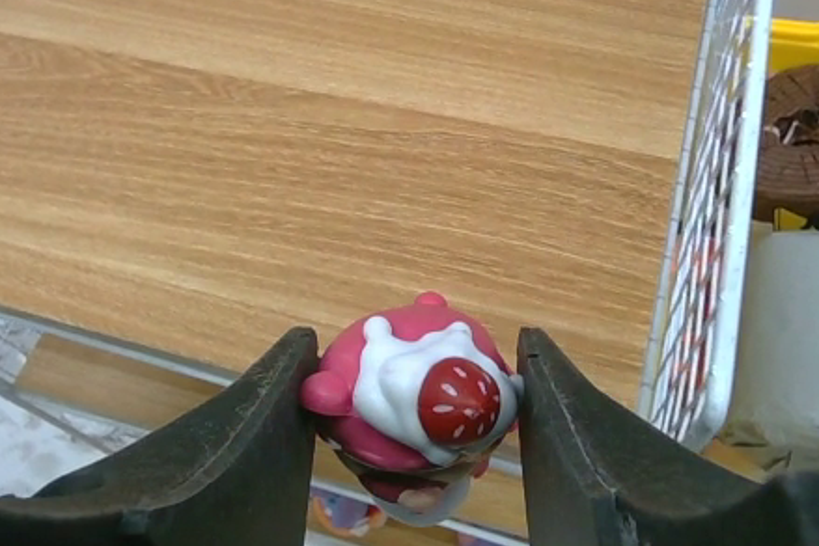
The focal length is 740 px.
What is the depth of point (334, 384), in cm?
11.6
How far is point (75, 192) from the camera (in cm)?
22.1
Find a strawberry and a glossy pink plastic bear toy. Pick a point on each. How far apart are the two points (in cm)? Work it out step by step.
Strawberry: pixel (458, 394), depth ~ 11.3 cm
Glossy pink plastic bear toy: pixel (413, 394), depth ~ 11.4 cm
Offset in the image plane ~ 0.7 cm
Depth offset = 11.4 - 11.3 = 0.1 cm
Total distance = sqrt(offset in the image plane**2 + depth offset**2) = sqrt(0.7**2 + 0.1**2) = 0.7 cm
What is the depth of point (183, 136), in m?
0.23
